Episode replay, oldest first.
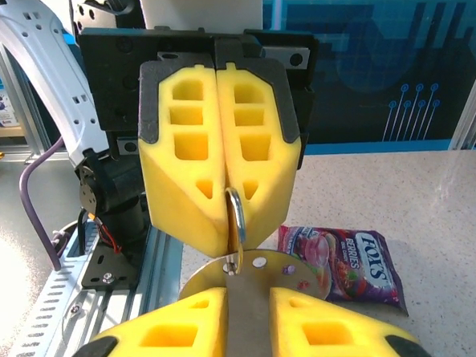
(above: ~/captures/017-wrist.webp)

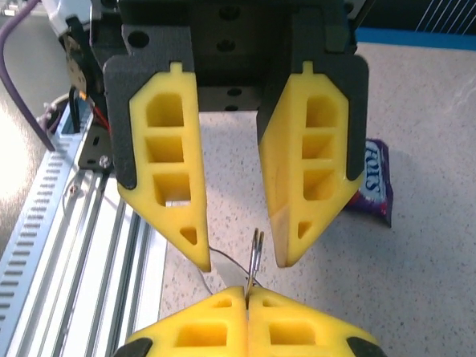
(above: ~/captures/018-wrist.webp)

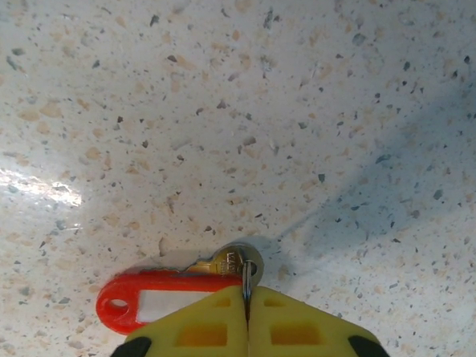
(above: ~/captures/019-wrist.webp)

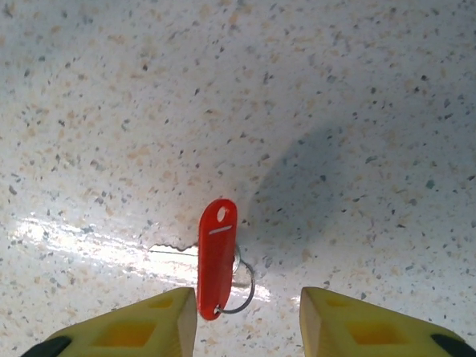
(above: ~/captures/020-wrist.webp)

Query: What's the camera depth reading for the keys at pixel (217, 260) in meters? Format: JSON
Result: {"result_m": 0.120}
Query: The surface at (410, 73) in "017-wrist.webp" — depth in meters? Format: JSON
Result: {"result_m": 0.702}
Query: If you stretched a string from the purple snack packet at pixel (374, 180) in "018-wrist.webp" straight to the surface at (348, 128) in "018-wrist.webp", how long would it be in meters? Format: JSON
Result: {"result_m": 0.322}
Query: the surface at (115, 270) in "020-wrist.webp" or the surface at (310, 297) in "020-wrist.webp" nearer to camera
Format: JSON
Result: {"result": "surface at (310, 297) in \"020-wrist.webp\""}
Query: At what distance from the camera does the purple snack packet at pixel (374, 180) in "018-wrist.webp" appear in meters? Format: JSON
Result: {"result_m": 0.393}
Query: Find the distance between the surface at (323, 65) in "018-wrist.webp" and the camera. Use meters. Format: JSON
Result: {"result_m": 0.100}
